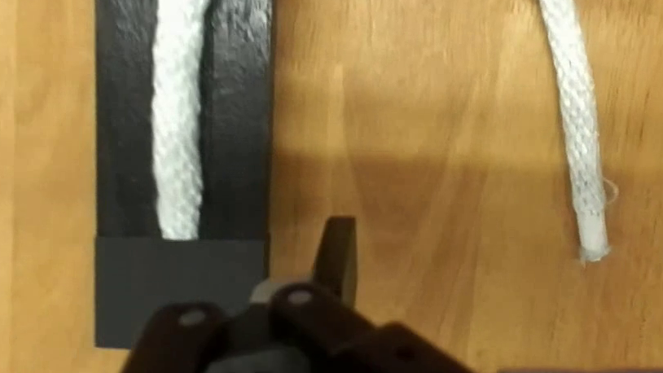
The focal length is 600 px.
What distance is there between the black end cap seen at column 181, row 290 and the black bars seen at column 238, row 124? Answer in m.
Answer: 0.075
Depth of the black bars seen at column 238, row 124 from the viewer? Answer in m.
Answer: 0.254
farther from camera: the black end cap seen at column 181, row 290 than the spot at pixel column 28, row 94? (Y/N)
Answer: N
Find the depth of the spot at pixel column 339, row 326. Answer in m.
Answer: 0.106
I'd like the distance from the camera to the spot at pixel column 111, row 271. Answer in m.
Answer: 0.267
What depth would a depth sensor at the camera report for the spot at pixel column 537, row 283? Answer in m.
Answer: 0.305
